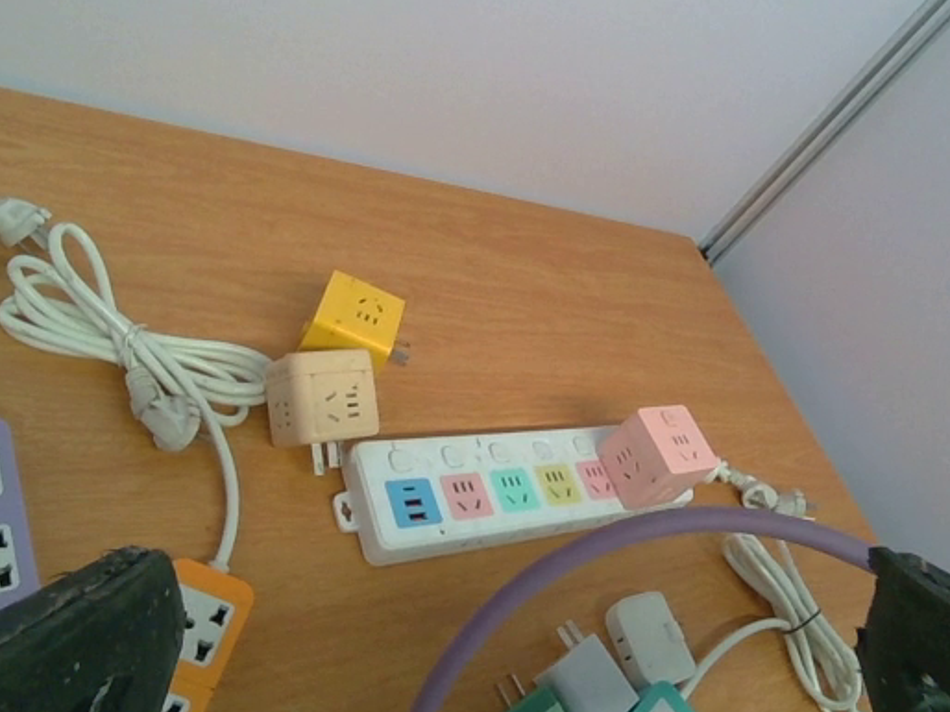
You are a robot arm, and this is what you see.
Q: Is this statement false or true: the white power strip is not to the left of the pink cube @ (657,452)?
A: False
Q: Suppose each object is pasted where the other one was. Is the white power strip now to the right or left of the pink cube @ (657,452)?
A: Right
